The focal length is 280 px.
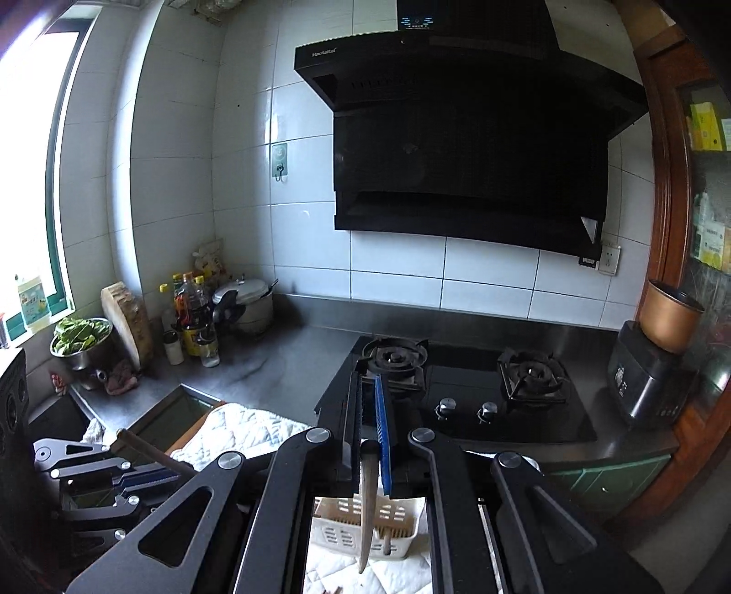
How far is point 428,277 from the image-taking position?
94.6 cm

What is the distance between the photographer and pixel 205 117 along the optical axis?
2.848ft

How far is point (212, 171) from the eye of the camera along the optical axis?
1.016 meters

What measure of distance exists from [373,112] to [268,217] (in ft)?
1.883

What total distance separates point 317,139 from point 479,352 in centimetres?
94.3

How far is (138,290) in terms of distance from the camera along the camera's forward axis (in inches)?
30.88

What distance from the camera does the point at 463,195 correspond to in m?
0.732

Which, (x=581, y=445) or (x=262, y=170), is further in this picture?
(x=262, y=170)

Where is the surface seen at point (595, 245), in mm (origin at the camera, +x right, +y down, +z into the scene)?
(748, -213, 663)

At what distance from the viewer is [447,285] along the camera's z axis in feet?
3.072

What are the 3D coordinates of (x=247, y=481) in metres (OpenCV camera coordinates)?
(-0.033, 0.049, 0.064)

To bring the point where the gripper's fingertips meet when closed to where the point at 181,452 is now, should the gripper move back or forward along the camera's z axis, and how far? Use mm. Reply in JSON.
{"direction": "forward", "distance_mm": 320}

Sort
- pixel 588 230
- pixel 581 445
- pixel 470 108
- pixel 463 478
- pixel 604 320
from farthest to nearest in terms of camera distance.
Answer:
1. pixel 604 320
2. pixel 588 230
3. pixel 470 108
4. pixel 581 445
5. pixel 463 478

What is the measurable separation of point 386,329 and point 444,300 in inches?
9.40

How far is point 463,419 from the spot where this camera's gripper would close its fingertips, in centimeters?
59.6

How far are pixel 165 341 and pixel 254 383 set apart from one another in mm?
366

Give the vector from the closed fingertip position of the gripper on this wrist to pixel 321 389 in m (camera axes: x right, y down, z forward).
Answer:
(-0.117, 0.178, 0.617)

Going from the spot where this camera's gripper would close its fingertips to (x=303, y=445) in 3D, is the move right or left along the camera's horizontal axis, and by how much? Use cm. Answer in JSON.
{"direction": "left", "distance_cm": 1.9}

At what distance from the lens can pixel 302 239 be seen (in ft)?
3.353

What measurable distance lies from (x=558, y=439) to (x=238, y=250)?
1.321 metres

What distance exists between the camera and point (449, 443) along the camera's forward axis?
3.00 inches

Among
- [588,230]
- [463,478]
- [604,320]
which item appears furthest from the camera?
[604,320]

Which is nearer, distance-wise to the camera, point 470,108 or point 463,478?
point 463,478

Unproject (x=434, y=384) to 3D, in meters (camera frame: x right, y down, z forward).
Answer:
(0.198, 0.206, 0.763)

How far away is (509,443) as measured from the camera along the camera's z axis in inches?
21.11

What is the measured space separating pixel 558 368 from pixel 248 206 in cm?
126.9
